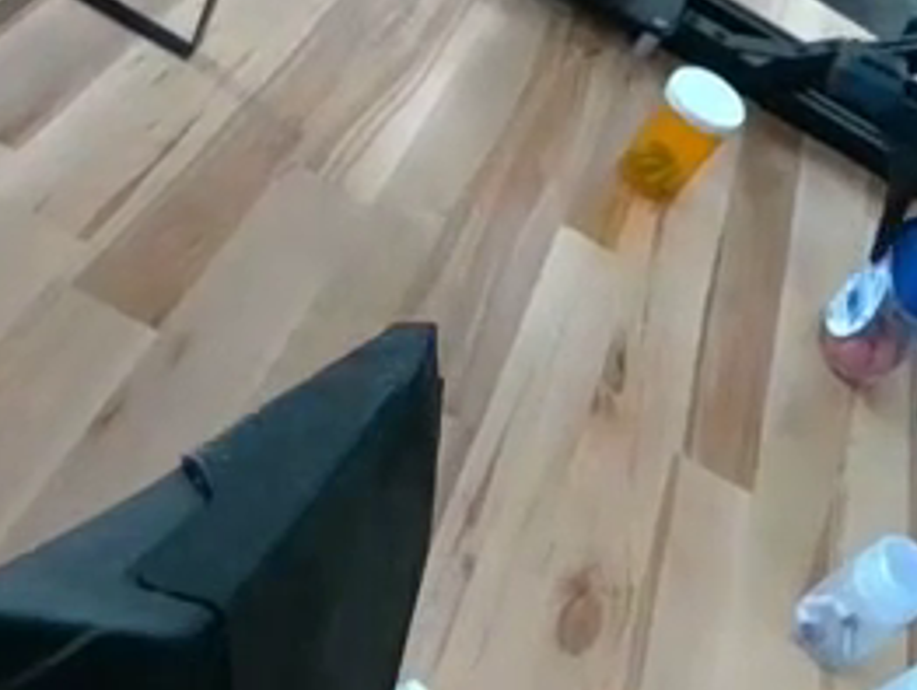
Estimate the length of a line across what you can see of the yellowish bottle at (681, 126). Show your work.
True span ≈ 7.9 cm
Edges: (628, 184), (724, 82)
Apparent span = √((724 − 628)² + (184 − 82)²) = 140 px
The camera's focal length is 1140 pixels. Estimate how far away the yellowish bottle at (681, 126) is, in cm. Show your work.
Depth = focal length × true span ÷ apparent span = 1140 × 7.9 ÷ 140 = 64.3 cm
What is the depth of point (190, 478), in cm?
7.3
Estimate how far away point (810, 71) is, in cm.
75.2
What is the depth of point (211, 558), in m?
0.062
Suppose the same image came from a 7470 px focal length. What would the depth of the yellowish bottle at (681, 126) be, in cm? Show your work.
Depth = focal length × true span ÷ apparent span = 7470 × 7.9 ÷ 140 = 421.5 cm
